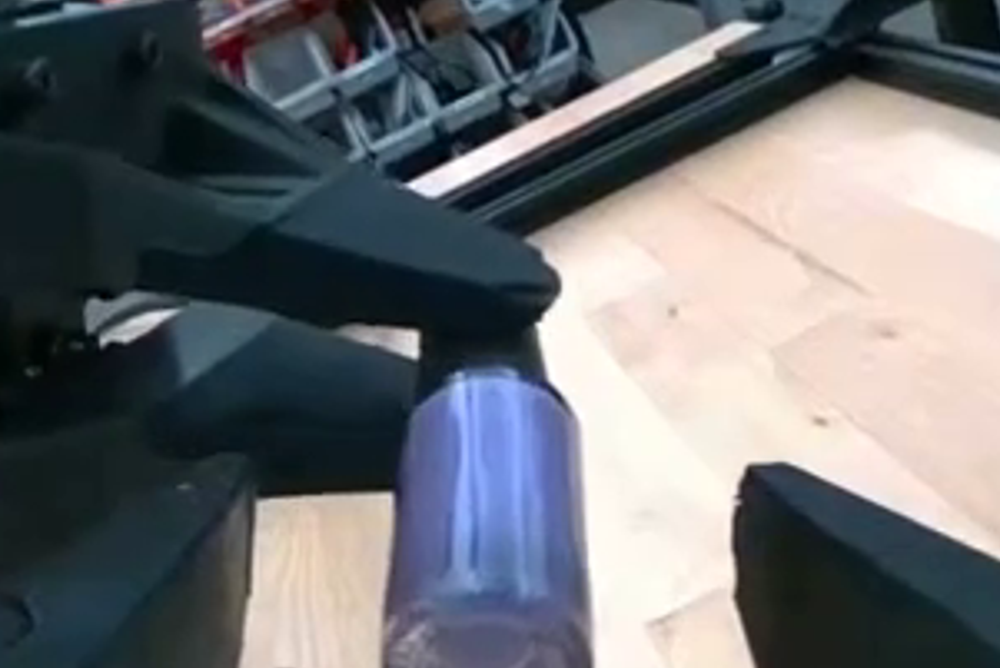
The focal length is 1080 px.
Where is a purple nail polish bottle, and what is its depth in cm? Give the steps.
Position in the image: (490, 556)
Edge pixels: (390, 561), (586, 561)
Apparent size = 586 - 390 = 196 px
Actual size ≈ 1.7 cm
Depth = focal length × actual size / apparent size = 1080 × 1.7 / 196 = 9.4 cm
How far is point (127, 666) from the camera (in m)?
0.070
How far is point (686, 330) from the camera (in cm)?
45.0
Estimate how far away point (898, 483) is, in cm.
32.4
